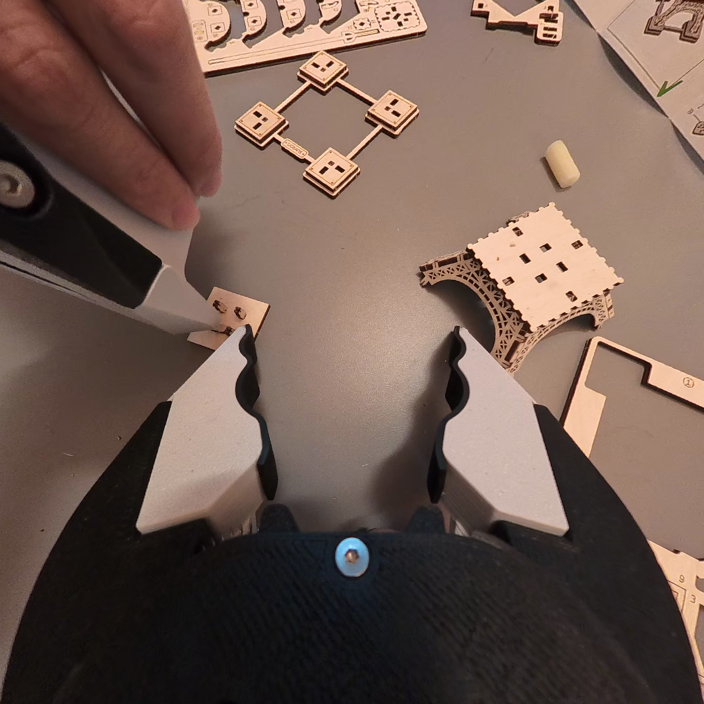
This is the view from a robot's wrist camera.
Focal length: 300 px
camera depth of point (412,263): 162 mm
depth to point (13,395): 147 mm
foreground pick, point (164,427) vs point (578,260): point (164,427)
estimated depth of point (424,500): 131 mm
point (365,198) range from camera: 174 mm
